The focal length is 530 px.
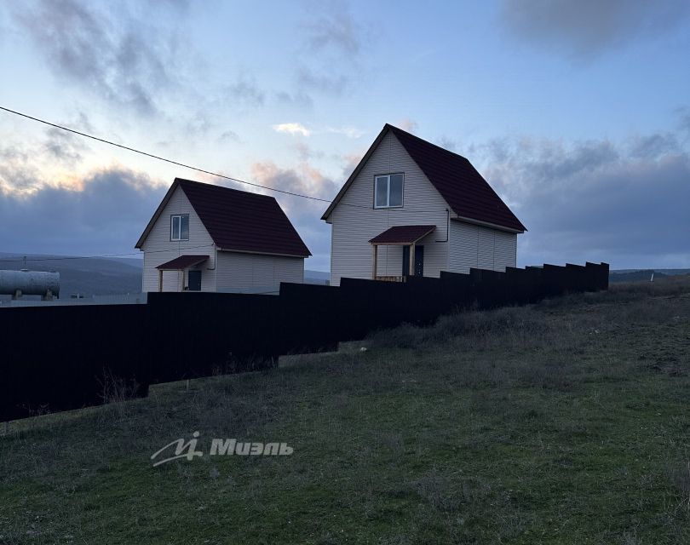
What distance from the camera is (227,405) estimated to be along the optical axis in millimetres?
8648

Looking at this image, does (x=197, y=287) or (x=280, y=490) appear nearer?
(x=280, y=490)

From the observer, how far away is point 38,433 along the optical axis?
7.70 m

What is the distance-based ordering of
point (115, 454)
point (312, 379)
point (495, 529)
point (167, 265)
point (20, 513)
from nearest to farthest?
point (495, 529) → point (20, 513) → point (115, 454) → point (312, 379) → point (167, 265)

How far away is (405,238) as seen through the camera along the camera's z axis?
2220 cm

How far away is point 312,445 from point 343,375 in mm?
4574

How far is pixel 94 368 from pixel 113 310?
100cm

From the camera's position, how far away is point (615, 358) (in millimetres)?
11039

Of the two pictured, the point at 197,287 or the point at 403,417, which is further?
the point at 197,287

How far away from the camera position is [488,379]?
9.52 meters

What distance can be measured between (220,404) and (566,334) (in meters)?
9.66

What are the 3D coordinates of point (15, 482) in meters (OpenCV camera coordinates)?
(-3.57, 2.28, 5.80)

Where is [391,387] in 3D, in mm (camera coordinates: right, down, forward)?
(830, 2048, 9562)

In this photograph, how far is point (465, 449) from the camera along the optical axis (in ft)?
19.6

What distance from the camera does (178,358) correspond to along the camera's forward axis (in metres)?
10.3

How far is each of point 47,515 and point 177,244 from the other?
2655 centimetres

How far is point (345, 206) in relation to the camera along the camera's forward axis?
2553 centimetres

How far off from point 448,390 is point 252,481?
4.56 meters

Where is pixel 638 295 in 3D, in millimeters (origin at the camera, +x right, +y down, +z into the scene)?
(13493, 1038, 24594)

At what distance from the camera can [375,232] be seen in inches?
967

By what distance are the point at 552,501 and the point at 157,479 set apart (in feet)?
12.9

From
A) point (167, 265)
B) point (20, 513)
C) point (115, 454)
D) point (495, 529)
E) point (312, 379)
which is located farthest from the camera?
point (167, 265)
